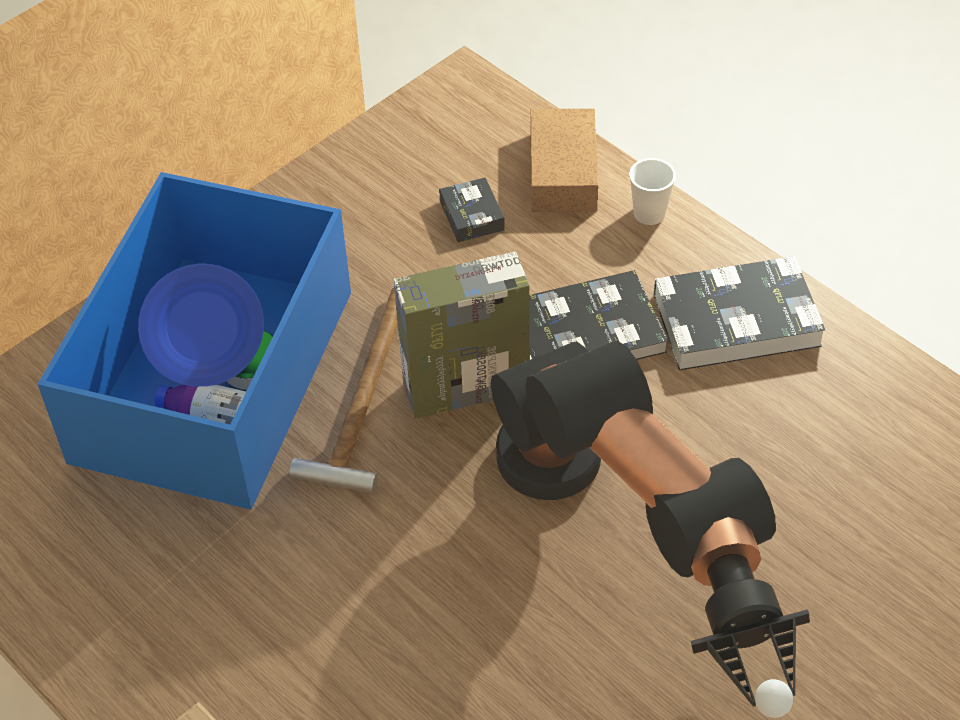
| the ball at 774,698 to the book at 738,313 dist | 0.68 m. |
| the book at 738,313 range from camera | 2.34 m. |
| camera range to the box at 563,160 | 2.51 m. |
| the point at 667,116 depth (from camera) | 3.52 m. |
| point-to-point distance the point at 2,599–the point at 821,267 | 1.74 m. |
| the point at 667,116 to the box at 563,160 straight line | 1.07 m. |
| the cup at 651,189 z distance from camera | 2.43 m. |
